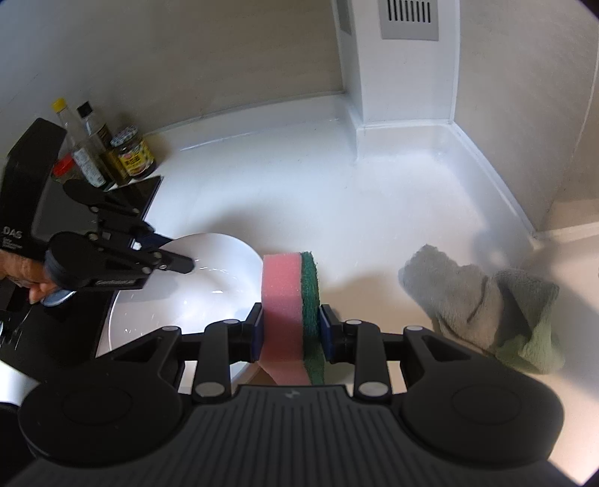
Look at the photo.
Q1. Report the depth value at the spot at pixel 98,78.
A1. 40.9 cm

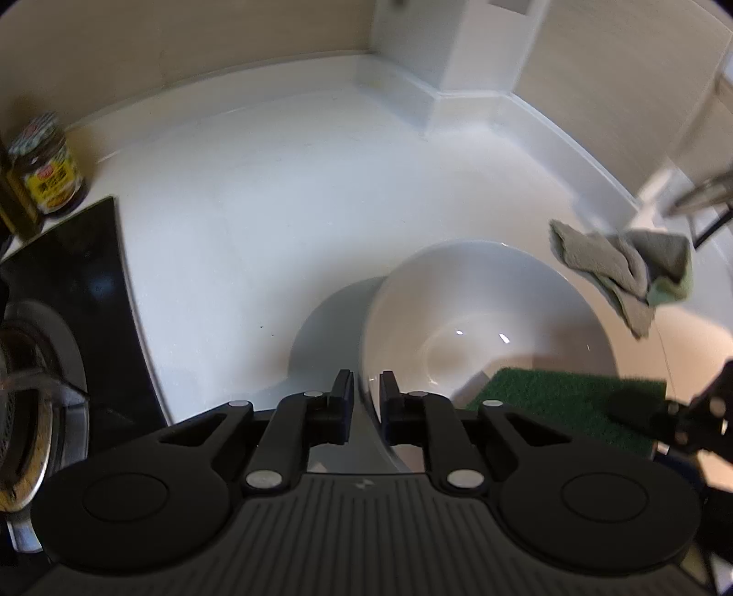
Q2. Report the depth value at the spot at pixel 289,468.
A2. 6.3 cm

